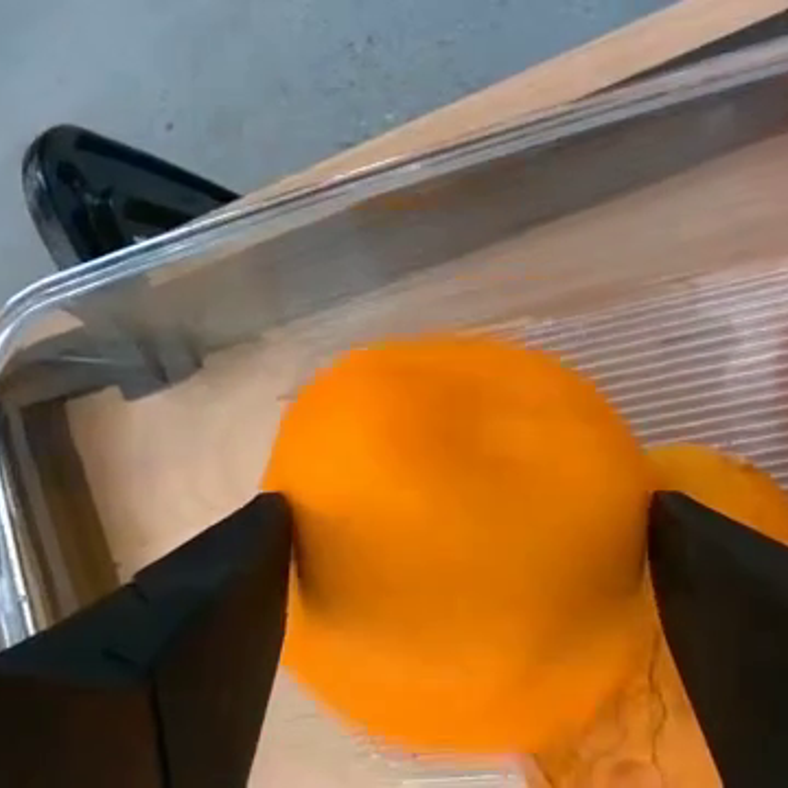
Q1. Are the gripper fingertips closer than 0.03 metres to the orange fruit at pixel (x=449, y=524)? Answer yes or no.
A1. yes

